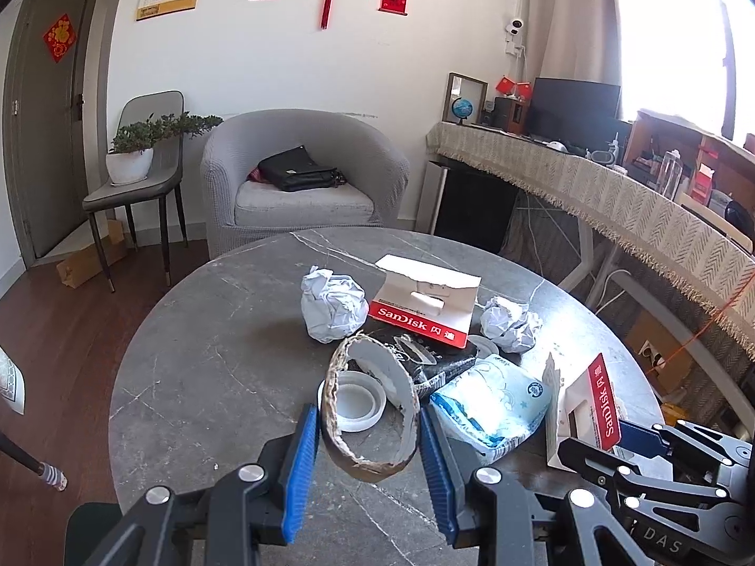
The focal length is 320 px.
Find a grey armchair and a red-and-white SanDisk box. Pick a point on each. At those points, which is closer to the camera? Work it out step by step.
Grey armchair: at (245, 211), depth ≈ 94.1 cm
Red-and-white SanDisk box: at (430, 301), depth ≈ 25.3 cm
Compare the depths: 25.3 < 94.1
Closer to the camera: red-and-white SanDisk box
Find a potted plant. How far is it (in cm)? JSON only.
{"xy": [128, 158], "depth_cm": 87.4}
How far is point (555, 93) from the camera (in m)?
1.075
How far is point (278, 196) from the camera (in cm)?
101.7
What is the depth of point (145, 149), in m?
0.888
